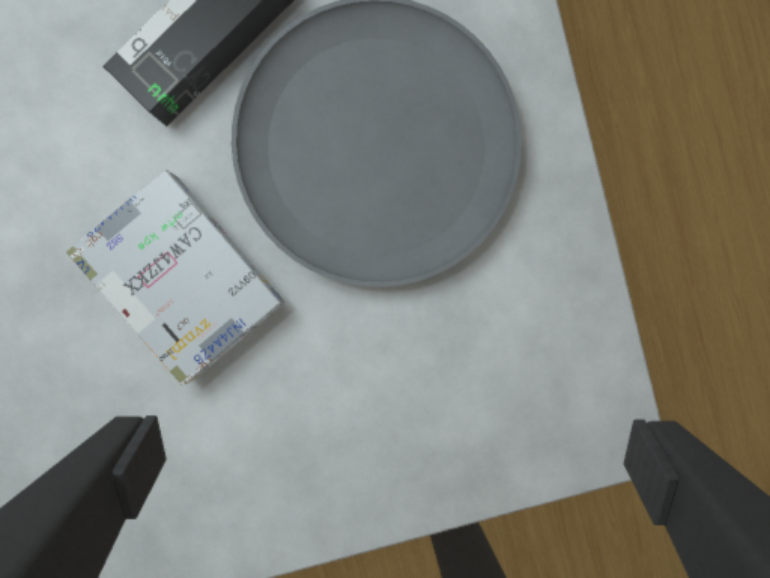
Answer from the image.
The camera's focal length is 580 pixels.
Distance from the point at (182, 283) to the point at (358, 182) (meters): 0.14 m
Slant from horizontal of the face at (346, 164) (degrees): 0°
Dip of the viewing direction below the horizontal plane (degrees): 88°
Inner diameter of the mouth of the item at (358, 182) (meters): 0.20 m
